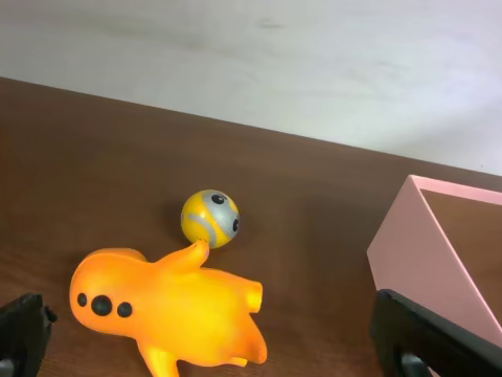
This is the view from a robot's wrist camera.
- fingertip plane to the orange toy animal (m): 0.090
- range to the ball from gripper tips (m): 0.211
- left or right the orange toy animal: left
